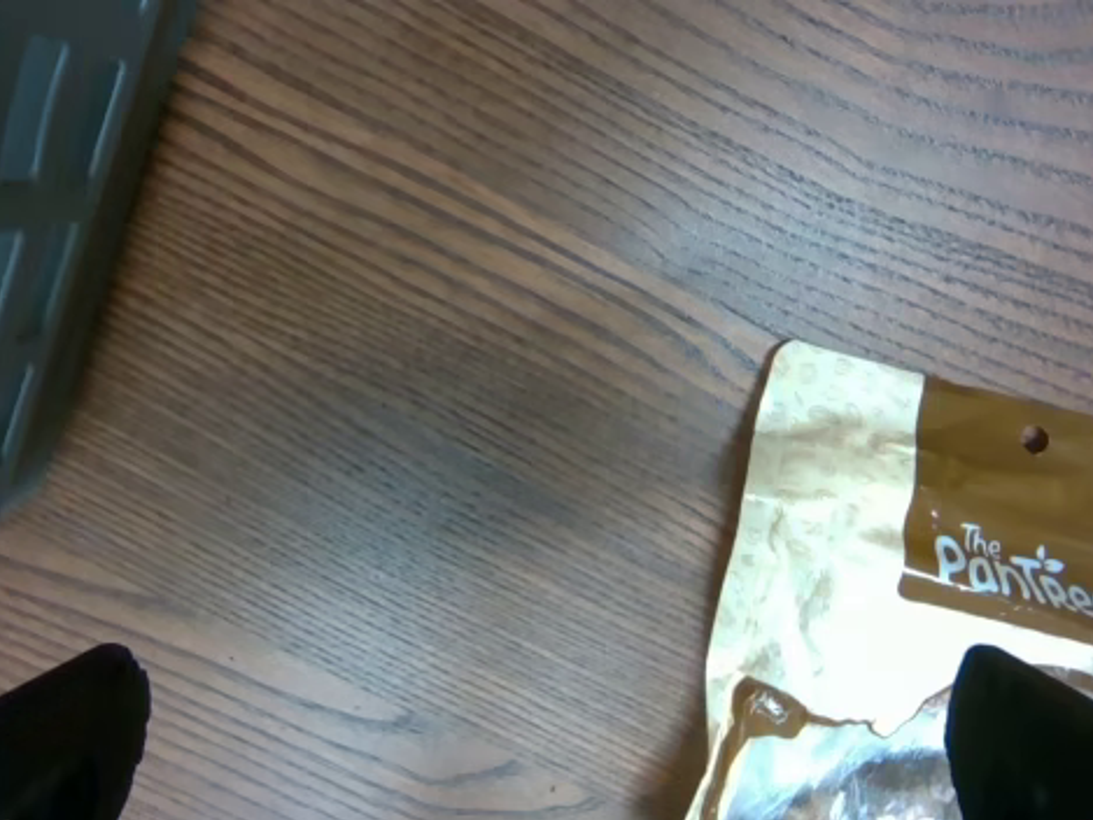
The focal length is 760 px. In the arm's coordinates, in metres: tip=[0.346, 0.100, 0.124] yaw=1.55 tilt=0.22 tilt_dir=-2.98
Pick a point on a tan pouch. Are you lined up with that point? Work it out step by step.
Tan pouch: at (968, 515)
Going straight down, the gripper lands at: (551, 428)
Gap right in the image ~ 0.115 m
Gap up in the image ~ -0.018 m
Image right, in the arm's axes = (cos(yaw), sin(yaw)) = (cos(1.55), sin(1.55)) = (0.021, 1.000)
Image up, in the arm's axes = (-sin(yaw), cos(yaw)) = (-1.000, 0.021)
Move = gap right * image right + gap up * image up = 0.115 * (0.021, 1.000) + (-0.018) * (-1.000, 0.021) = (0.020, 0.115) m
New position = tip + move = (0.346, 0.100) + (0.020, 0.115) = (0.366, 0.215) m
Distance to move = sqrt(0.020**2 + 0.115**2) = 0.117 m
Lined up (within 0.02 m)? 0.117 >= 0.02, so no
